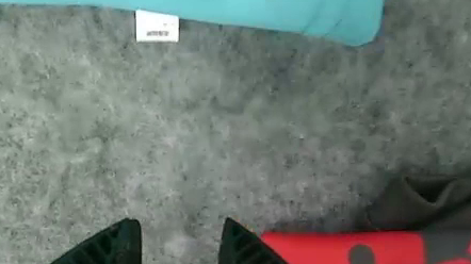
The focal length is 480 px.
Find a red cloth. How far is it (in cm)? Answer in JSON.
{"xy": [387, 256], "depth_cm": 16.5}
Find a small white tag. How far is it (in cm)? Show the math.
Location: (158, 28)
Endpoints: (135, 26), (178, 26)
Apparent size = 178 - 135 = 43 px
Actual size ~ 1.3 cm
Distance = focal length * actual size / apparent size = 480 * 1.3 / 43 = 14.5 cm
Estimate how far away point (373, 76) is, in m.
0.168
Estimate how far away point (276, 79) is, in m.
0.167
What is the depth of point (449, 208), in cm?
17.0
